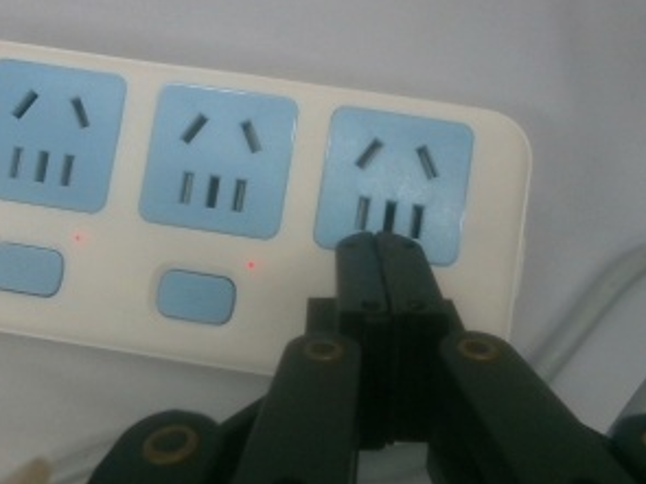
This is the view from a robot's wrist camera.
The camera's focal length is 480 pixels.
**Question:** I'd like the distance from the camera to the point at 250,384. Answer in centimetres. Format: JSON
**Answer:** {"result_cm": 13.9}

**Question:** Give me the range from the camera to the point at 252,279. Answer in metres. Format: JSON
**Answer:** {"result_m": 0.111}

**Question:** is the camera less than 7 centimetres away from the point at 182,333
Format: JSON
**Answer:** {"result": false}

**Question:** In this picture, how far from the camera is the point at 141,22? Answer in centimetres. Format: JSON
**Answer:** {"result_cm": 14.5}

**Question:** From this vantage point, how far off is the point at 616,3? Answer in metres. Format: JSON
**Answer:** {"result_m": 0.141}

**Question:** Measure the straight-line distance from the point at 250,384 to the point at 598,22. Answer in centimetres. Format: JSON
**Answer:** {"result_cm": 15.0}

